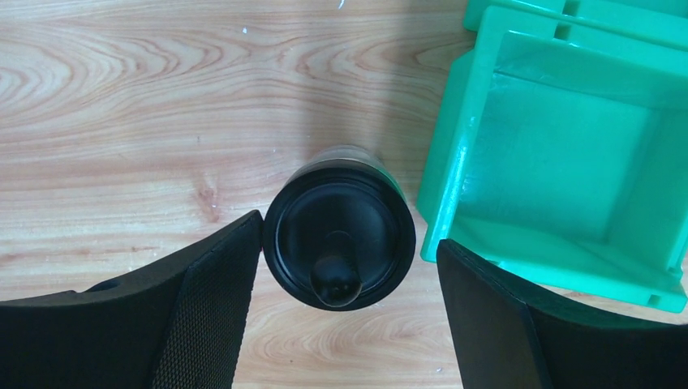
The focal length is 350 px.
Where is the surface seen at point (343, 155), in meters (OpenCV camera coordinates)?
(-0.003, -0.020, 0.162)

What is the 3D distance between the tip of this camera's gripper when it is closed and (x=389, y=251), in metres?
0.020

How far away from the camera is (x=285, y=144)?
239 millimetres

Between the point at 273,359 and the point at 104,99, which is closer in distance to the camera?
the point at 104,99

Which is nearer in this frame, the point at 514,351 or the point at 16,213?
the point at 514,351

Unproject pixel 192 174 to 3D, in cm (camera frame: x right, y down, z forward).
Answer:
(-11.0, -1.6, 24.4)

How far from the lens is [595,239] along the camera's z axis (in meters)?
0.252

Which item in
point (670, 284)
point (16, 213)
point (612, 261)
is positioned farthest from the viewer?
point (16, 213)

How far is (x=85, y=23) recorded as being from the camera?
0.729 feet

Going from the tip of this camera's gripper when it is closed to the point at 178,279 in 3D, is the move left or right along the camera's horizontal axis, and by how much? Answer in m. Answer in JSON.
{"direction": "left", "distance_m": 0.039}

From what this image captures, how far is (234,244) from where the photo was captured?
0.118 metres

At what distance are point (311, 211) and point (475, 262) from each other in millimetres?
60

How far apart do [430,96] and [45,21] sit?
0.252 m

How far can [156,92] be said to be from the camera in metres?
0.232

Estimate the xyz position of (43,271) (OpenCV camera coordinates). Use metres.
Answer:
(-0.230, 0.055, 0.259)

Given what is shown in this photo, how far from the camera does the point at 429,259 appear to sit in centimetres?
17.2

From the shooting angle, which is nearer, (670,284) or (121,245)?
(670,284)

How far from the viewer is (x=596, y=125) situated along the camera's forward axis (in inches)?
9.22

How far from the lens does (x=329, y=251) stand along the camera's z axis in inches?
4.46

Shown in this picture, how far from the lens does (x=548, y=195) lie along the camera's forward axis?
245 mm

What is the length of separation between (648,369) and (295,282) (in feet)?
0.358

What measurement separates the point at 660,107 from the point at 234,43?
0.903 feet

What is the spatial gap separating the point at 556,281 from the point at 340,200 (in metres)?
0.124

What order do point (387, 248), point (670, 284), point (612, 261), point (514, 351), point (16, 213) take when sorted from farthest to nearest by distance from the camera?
point (16, 213), point (612, 261), point (670, 284), point (387, 248), point (514, 351)

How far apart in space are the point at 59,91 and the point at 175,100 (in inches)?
3.06

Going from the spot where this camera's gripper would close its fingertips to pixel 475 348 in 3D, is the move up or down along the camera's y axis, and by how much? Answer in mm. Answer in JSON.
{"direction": "down", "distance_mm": 27}

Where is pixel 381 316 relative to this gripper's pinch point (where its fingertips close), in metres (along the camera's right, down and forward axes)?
(0.025, 0.072, 0.118)
